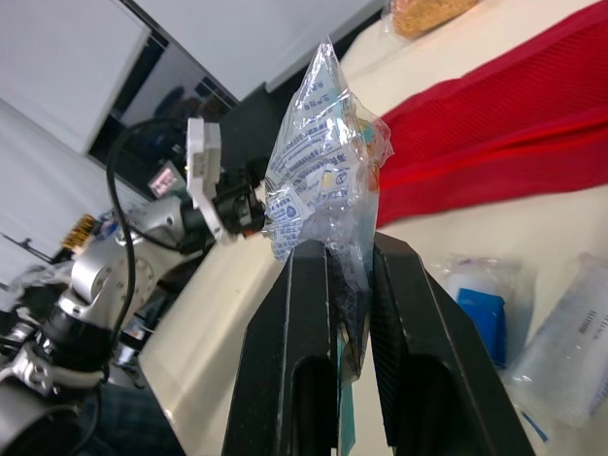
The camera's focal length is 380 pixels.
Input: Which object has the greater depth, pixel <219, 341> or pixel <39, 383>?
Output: Pixel <219, 341>
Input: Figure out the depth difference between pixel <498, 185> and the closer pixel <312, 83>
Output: 16.6 centimeters
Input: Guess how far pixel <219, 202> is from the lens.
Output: 32.4 centimeters
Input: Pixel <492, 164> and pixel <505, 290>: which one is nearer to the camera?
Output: Pixel <505, 290>
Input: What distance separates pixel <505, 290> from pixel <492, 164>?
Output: 10.6 centimeters
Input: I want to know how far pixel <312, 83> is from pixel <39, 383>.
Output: 34.3 centimeters
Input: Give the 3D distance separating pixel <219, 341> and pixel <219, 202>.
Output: 19.7 centimeters
